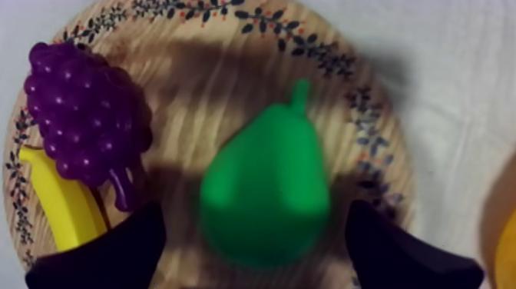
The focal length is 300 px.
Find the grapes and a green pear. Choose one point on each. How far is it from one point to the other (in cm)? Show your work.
Grapes: at (84, 123), depth ≈ 13.2 cm
Green pear: at (269, 192), depth ≈ 12.1 cm
Gap in the image plane ≈ 9.9 cm
Depth gap = 13.2 - 12.1 = 1.1 cm
Straight-line distance = √(gap in the image plane² + depth gap²) = √(9.9² + 1.1²) = 10.0 cm
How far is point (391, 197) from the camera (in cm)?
15.9
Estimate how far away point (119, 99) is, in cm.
14.5
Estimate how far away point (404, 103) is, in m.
0.174
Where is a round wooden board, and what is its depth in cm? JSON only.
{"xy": [207, 68], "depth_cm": 17.3}
